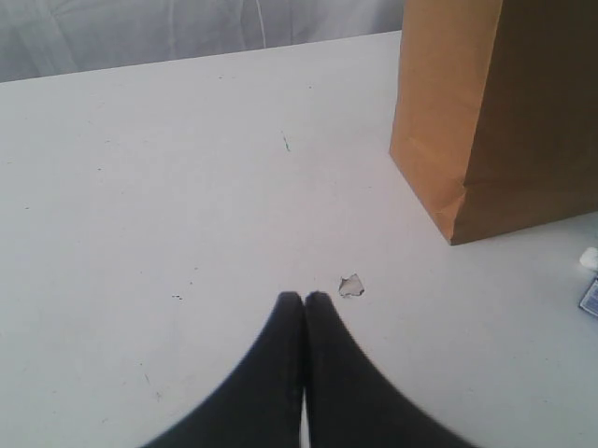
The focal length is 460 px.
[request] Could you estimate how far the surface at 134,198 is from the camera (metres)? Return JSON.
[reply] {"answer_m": 0.486}
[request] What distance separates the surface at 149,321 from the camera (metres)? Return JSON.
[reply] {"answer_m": 0.371}
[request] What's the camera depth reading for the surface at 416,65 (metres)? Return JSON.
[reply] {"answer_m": 0.369}
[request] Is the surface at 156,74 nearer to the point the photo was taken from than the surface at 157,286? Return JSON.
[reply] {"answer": false}
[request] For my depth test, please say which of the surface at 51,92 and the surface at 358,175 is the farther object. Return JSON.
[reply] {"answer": "surface at 51,92"}
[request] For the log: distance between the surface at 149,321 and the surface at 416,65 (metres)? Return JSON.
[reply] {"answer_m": 0.296}
